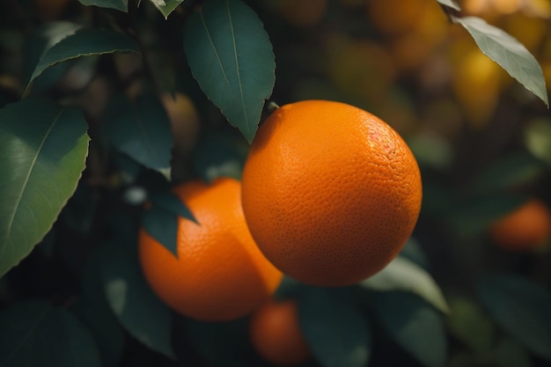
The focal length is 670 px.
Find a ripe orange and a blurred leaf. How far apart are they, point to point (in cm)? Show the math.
Ripe orange: at (329, 192), depth ~ 26.4 cm
Blurred leaf: at (135, 300), depth ~ 32.8 cm
Difference in the image plane ~ 10.5 cm
Depth difference = 32.8 - 26.4 = 6.4 cm
Total distance = sqrt(difference in the image plane**2 + depth difference**2) = sqrt(10.5**2 + 6.4**2) = 12.3 cm
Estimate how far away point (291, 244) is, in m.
0.270
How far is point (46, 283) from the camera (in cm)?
36.2
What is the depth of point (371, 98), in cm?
45.4
